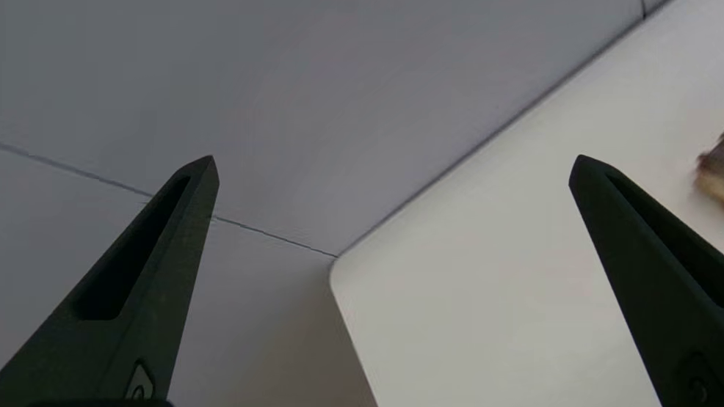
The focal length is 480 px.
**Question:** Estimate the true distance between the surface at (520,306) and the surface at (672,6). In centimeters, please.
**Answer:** About 31.0 cm.

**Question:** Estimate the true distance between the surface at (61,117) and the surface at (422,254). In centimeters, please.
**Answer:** About 34.6 cm.

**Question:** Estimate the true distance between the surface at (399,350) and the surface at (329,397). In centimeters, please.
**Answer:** About 47.8 cm.

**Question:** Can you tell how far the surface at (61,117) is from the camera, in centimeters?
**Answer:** 27.8 cm, roughly.

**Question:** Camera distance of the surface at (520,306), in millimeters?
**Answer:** 429 mm, roughly.

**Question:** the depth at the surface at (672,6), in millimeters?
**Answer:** Maybe 427 mm.

